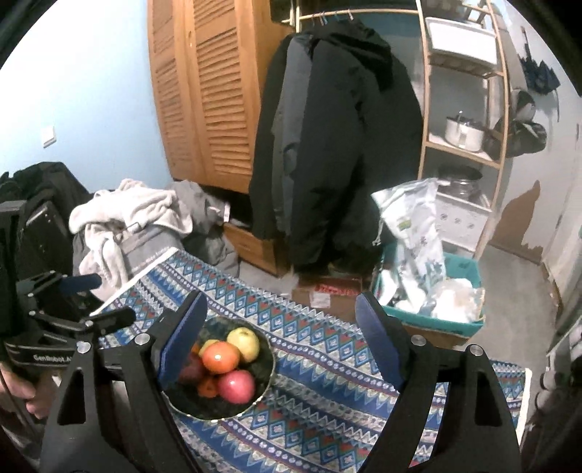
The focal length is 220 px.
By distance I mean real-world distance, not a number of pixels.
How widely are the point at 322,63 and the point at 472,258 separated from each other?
74.6 cm

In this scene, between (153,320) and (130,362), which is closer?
(130,362)

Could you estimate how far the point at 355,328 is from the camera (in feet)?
1.404

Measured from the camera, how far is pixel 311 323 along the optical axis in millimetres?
463

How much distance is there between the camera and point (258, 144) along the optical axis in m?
0.663

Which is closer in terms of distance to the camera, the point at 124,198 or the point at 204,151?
the point at 124,198

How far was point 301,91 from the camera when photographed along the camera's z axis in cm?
50.9

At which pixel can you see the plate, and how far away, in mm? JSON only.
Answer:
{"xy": [251, 404], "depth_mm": 290}

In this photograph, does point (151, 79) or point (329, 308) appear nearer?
point (329, 308)

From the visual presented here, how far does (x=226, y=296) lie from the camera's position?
55.0 cm

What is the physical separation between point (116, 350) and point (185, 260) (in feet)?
2.094

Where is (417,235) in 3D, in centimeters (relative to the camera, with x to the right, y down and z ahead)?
(37.8, 0.1, 54.1)

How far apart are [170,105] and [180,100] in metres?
0.121

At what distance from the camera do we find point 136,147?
0.973 metres

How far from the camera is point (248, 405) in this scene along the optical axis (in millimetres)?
293

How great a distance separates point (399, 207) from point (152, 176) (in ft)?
4.073

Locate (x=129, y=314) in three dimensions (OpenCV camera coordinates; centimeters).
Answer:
(-12.7, 6.6, 14.8)

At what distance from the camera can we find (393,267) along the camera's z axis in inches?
22.40
